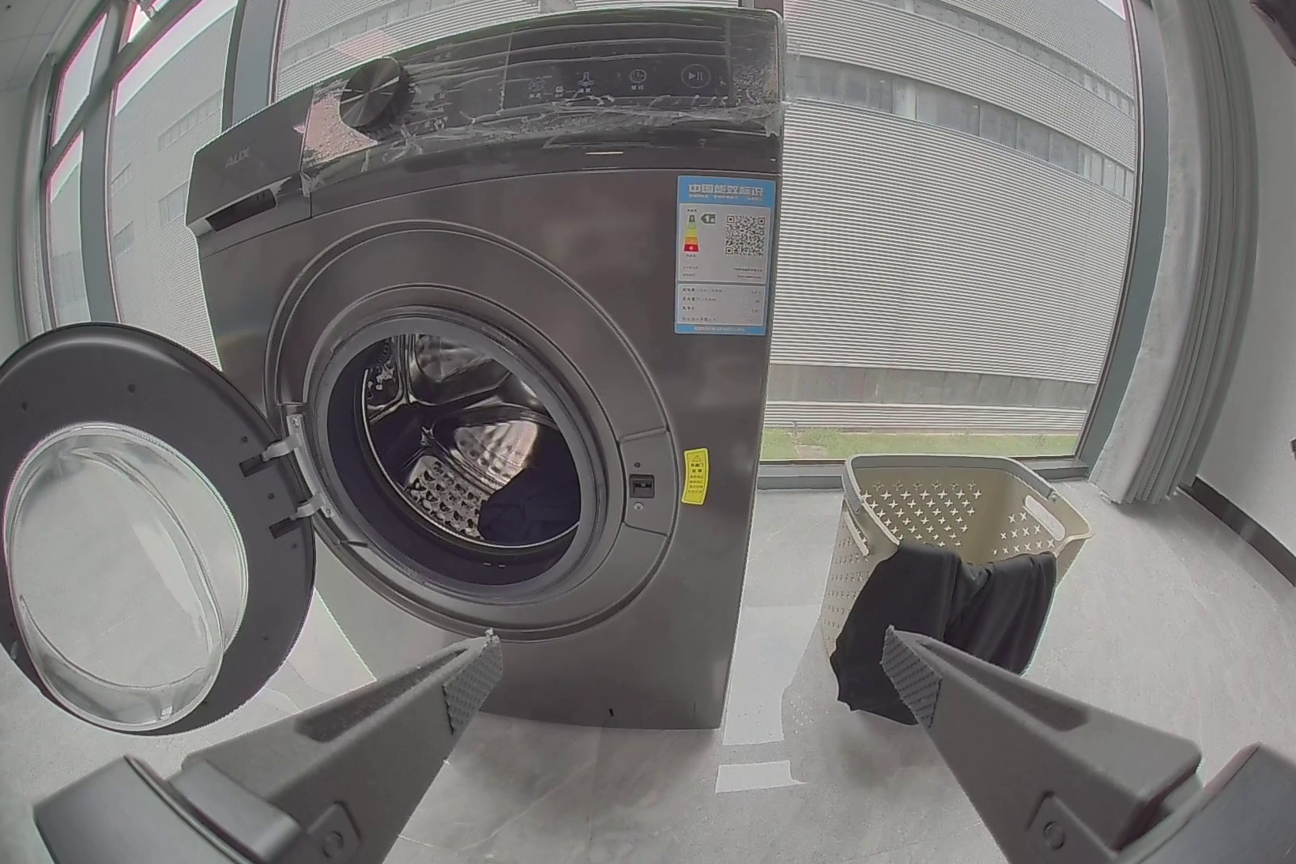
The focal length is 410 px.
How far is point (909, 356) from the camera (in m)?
1.117
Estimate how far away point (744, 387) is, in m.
0.311
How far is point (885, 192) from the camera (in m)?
0.918
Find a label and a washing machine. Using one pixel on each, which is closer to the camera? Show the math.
Label: pixel (725, 253), depth ≈ 26.8 cm
Washing machine: pixel (639, 571), depth ≈ 40.2 cm
Depths: 26.8 < 40.2
Closer to the camera: label
